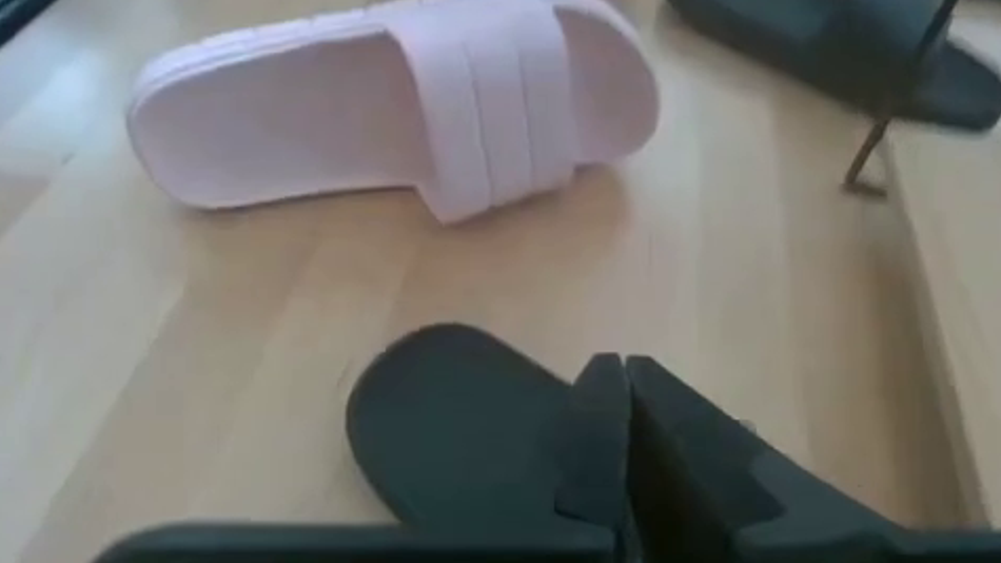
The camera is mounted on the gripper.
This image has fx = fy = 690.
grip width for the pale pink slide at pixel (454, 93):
9.1 centimeters
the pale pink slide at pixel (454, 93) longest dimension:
23.4 centimeters
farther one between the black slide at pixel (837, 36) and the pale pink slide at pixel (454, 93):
the black slide
